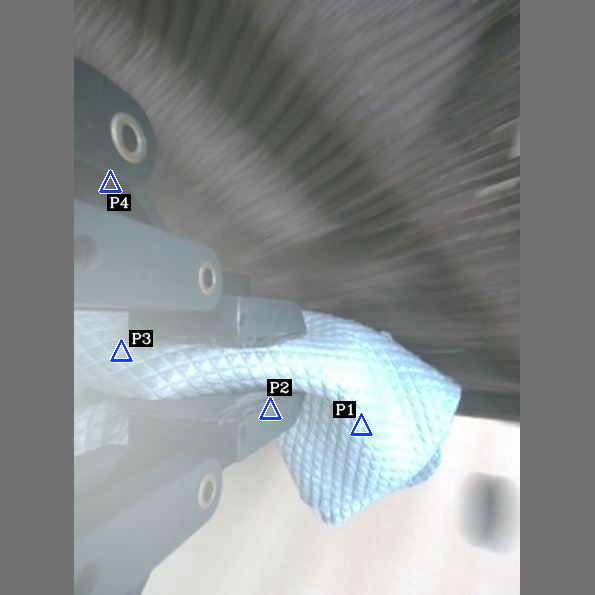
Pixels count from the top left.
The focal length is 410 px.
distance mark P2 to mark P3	32 millimeters.
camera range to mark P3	80 millimeters.
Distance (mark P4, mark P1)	72 millimeters.
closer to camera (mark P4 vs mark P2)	Mark P4.
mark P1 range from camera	94 millimeters.
